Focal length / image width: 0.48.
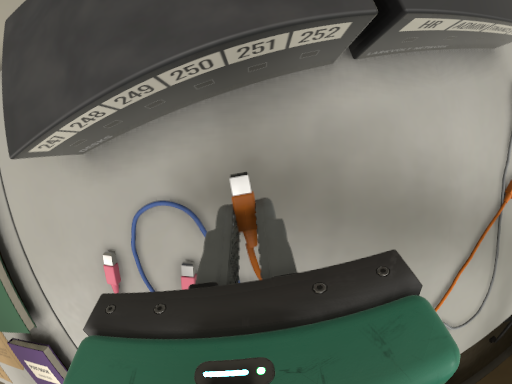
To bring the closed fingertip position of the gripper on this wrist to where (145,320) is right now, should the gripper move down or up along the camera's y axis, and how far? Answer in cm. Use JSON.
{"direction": "down", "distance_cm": 2.5}

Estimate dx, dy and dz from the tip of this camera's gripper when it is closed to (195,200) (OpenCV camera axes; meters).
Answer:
(-0.050, -0.007, 0.059)

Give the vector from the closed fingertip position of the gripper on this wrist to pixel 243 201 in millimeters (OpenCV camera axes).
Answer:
(-2, -9, -11)

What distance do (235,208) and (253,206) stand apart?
0.44 inches

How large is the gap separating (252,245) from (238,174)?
47 millimetres

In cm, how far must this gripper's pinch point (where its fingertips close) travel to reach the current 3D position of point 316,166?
8.9

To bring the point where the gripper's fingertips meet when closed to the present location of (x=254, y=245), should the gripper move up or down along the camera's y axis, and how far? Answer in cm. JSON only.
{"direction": "down", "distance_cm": 2.0}

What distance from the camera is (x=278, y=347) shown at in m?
0.051

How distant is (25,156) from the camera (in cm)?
13.2

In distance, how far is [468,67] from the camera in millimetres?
195

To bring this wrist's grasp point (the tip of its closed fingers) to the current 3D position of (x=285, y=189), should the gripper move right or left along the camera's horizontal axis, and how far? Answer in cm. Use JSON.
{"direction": "right", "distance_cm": 3.2}

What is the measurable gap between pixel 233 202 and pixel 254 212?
0.047 feet

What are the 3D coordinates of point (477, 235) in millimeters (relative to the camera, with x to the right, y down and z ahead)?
(288, 57, 228)

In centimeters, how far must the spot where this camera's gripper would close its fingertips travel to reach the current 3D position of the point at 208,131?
9.2

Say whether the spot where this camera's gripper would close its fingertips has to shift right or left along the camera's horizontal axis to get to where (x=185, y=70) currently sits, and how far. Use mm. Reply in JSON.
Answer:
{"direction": "left", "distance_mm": 35}

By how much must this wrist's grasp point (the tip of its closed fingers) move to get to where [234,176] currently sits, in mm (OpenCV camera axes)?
(-8, -24, -10)

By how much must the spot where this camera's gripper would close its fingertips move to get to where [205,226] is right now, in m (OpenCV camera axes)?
(-0.041, 0.017, 0.063)

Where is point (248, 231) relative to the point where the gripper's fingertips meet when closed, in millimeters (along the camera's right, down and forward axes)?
(1, 10, -7)

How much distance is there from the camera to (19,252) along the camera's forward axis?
0.786 ft

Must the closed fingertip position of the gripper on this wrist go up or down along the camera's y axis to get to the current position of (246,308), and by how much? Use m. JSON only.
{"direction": "down", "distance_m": 0.019}
